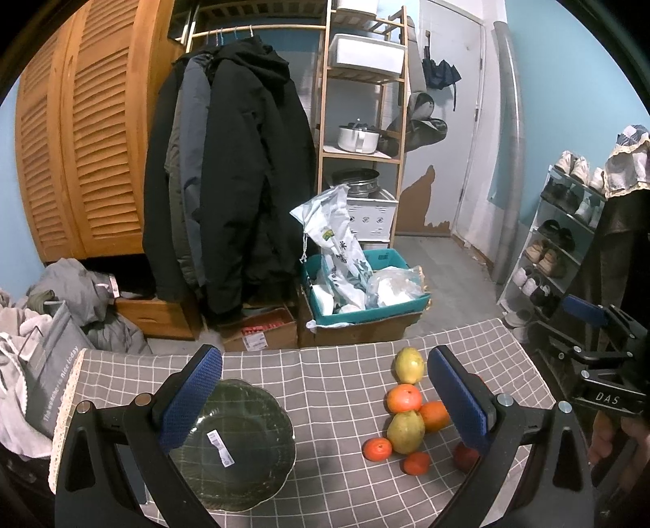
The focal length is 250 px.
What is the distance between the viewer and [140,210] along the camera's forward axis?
0.57 metres

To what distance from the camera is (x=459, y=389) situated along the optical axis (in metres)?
0.07

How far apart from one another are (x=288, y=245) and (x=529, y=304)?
1.43m

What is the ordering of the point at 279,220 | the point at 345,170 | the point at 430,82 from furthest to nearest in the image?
the point at 430,82, the point at 345,170, the point at 279,220

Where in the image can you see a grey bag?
[51, 366]

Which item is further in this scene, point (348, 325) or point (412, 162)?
point (412, 162)

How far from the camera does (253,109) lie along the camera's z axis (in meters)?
0.50

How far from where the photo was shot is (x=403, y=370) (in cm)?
44.2

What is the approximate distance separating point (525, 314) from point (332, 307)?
3.998 ft

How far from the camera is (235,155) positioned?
50.4 centimetres

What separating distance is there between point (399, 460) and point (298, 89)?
122.4 cm

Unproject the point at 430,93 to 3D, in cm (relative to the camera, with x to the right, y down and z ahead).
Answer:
(72.6, -122.3, 124.1)

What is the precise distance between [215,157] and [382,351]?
571mm

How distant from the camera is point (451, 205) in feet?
5.86

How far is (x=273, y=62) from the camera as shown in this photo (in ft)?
1.61

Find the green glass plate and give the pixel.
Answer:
(260, 475)

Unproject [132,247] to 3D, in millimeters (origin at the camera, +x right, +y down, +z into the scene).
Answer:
(-621, -86, 632)

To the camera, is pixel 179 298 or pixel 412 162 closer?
pixel 179 298

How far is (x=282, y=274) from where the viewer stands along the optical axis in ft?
2.44
